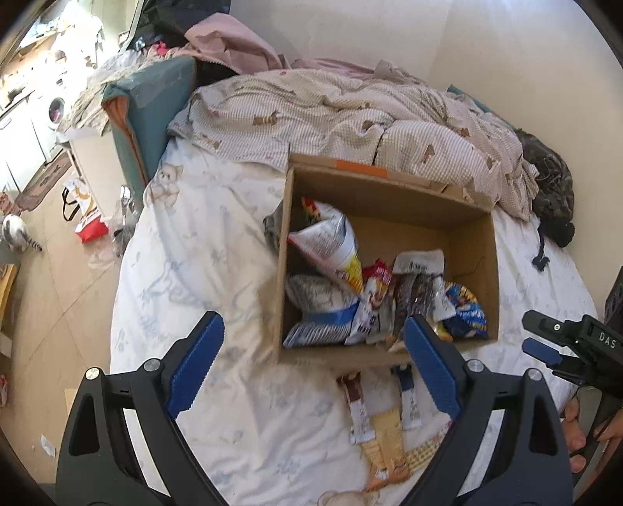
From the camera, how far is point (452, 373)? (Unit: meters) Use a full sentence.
Looking through the camera, point (452, 373) is about 0.06 meters away.
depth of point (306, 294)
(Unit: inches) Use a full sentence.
Along the camera's viewing axis, point (306, 294) is 10 inches out.
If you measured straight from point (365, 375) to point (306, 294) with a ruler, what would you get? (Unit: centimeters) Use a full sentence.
A straight line from point (365, 375) to point (306, 294) would be 13 centimeters long.
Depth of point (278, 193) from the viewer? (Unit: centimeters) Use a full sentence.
From the viewpoint of this photo, point (278, 193) is 44 centimeters away.
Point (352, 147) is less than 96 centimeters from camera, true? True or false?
true
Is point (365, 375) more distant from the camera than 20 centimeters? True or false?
true
